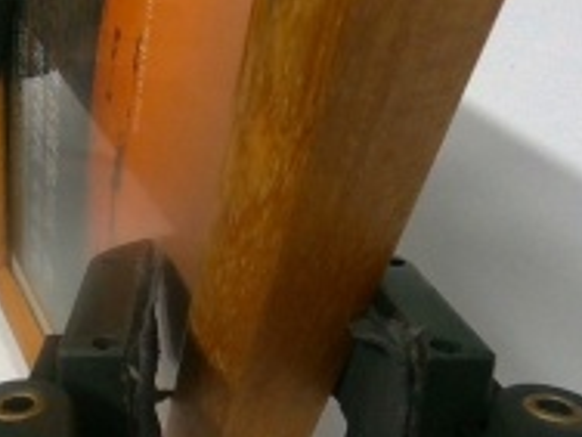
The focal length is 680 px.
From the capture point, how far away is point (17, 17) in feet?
0.471

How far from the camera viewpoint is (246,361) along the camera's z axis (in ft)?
0.258

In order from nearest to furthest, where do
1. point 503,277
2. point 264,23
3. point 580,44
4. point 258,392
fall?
point 264,23 < point 258,392 < point 503,277 < point 580,44

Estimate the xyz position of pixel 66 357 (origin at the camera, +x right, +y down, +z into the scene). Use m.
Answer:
(-0.024, 0.015, 0.070)

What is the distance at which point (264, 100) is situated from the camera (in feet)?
0.212

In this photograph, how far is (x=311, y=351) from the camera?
85mm

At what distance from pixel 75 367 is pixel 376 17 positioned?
0.150 feet

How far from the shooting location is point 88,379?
0.070 m

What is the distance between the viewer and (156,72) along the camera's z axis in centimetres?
8.7

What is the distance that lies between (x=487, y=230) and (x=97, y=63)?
4.98 inches

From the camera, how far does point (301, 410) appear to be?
92mm

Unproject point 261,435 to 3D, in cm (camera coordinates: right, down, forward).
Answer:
(-0.4, 2.9, 9.0)

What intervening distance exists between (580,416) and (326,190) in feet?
0.111

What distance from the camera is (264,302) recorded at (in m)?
0.074

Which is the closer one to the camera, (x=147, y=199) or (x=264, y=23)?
(x=264, y=23)

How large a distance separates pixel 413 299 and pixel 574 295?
4.19 inches

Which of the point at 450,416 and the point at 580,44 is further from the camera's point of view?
the point at 580,44

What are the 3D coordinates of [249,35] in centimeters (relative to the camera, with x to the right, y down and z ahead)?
(-0.4, -1.7, 6.4)

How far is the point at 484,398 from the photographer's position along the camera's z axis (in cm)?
7.5

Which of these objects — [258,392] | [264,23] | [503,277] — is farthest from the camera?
[503,277]

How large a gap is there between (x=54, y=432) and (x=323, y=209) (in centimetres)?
3.5

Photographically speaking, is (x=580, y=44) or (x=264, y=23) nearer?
(x=264, y=23)

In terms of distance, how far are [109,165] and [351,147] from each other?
5.2 centimetres
